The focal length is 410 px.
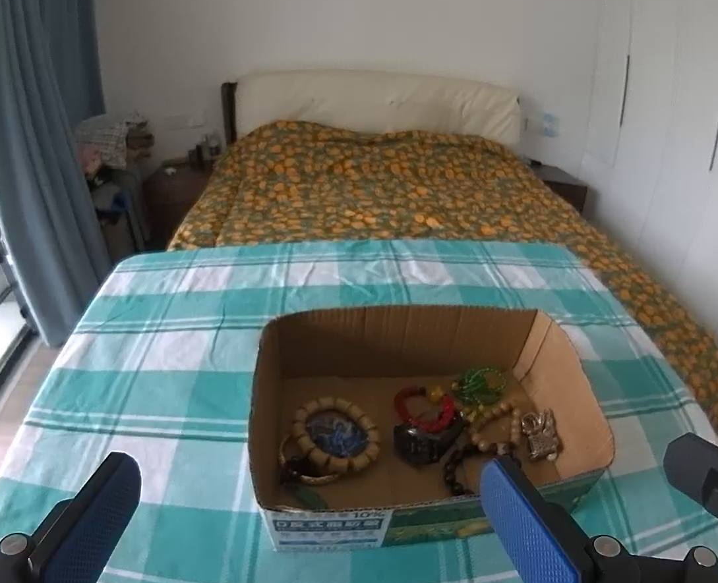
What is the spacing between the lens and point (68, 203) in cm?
142.4

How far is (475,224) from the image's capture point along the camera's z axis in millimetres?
1544

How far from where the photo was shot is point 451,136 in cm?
213.5

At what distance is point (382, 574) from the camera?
0.856 ft

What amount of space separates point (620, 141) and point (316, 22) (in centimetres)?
197.1

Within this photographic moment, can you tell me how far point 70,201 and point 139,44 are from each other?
1.151 meters

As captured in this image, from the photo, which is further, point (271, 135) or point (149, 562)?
point (271, 135)

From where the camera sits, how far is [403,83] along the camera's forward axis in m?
2.087

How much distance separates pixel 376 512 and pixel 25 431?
0.404 meters

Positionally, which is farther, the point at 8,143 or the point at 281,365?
the point at 8,143

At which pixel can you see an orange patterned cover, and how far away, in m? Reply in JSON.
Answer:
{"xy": [398, 183], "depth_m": 1.875}

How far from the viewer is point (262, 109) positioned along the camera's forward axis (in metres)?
2.058

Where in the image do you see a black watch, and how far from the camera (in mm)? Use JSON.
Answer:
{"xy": [424, 443], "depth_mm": 332}

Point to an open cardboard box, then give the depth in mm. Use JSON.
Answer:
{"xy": [563, 361], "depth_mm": 369}

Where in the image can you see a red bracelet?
[422, 402]

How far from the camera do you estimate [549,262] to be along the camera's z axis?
2.324 feet

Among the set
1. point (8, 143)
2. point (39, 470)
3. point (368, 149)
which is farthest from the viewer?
point (368, 149)

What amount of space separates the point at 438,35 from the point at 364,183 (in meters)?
1.154

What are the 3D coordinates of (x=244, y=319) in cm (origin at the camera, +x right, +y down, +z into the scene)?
(-15.2, 3.5, 52.4)

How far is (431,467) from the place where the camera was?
0.344 metres

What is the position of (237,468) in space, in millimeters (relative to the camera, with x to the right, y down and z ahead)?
(-109, 161, 335)

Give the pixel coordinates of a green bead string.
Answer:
(482, 384)

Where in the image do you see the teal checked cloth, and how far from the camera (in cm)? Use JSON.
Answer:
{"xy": [180, 381], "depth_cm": 42.2}
